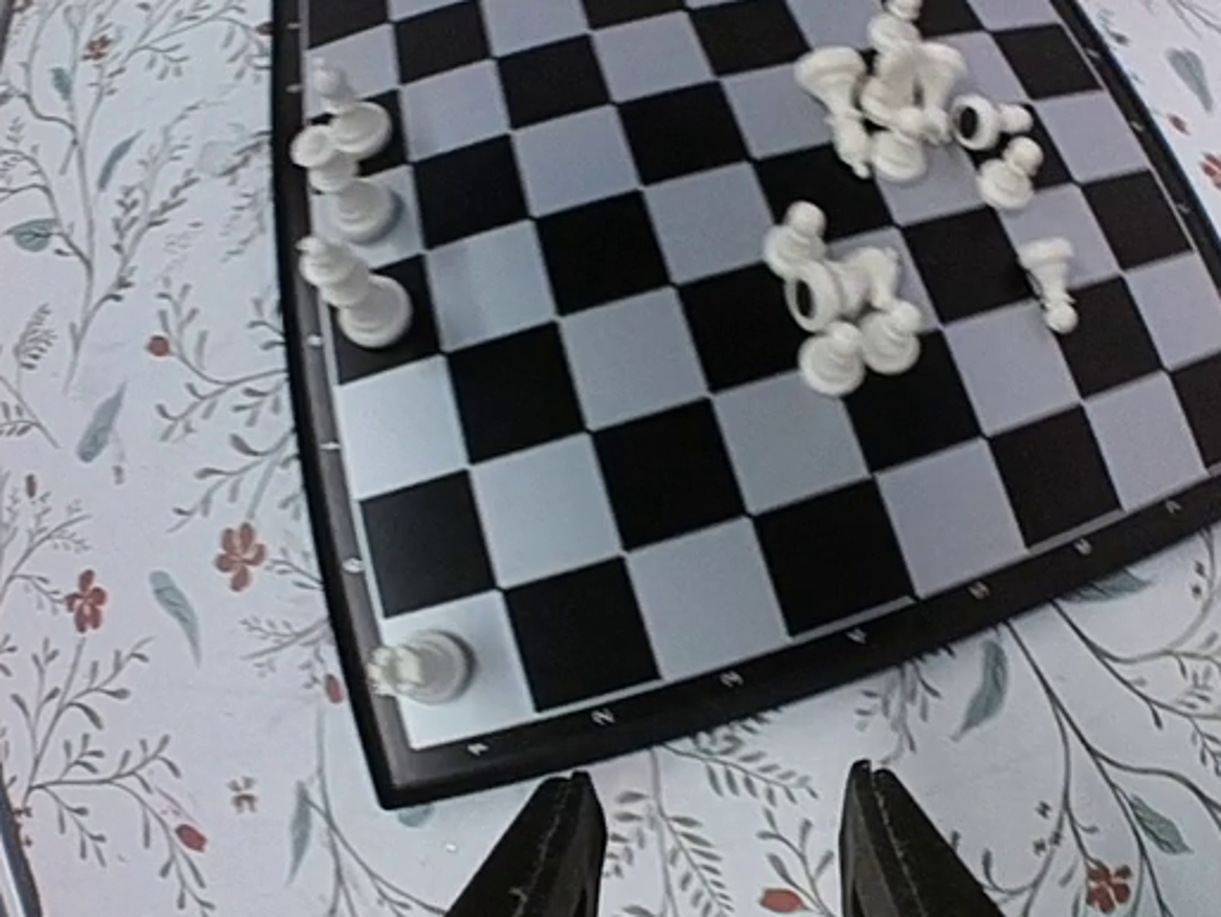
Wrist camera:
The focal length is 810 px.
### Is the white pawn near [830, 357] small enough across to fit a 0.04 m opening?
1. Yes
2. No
1.

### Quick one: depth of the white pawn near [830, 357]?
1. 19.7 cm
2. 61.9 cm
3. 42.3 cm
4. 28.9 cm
1.

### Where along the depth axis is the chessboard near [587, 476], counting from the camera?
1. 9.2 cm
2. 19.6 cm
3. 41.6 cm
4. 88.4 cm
2.

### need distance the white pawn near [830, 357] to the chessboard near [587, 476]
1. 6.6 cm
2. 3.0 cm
1.

